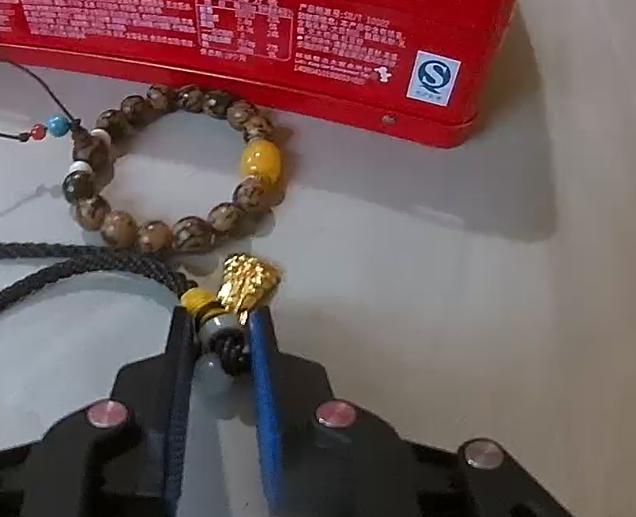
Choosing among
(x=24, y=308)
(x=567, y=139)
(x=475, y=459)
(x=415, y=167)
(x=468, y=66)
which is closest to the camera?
(x=475, y=459)

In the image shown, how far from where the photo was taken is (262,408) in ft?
0.29

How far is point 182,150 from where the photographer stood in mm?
161

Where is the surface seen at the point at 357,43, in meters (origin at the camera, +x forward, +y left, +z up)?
(0.146, -0.015, 0.069)

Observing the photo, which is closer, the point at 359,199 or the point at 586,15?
the point at 359,199

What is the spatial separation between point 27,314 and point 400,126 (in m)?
0.14

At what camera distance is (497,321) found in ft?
0.46

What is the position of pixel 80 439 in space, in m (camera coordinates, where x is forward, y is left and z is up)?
(0.067, 0.037, -0.030)

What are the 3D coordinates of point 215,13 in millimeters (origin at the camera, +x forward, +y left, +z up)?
(145, 32, 82)

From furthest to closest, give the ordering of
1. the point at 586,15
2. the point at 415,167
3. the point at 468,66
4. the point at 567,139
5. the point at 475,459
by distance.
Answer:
the point at 586,15, the point at 567,139, the point at 415,167, the point at 468,66, the point at 475,459

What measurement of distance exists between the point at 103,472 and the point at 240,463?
4.9 cm

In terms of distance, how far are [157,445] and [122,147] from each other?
119 millimetres

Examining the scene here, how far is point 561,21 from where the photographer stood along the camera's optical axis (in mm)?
250

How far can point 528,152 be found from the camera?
0.18 metres

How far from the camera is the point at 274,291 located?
0.14 meters

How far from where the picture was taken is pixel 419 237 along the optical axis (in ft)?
0.50

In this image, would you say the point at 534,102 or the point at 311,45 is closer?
the point at 311,45

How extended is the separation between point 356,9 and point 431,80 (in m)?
0.04

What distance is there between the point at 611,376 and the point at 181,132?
0.564 feet

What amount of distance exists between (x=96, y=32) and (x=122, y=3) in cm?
2.1

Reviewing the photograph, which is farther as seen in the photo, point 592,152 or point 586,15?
point 586,15

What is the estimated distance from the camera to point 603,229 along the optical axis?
16.5 cm

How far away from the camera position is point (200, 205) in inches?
5.90
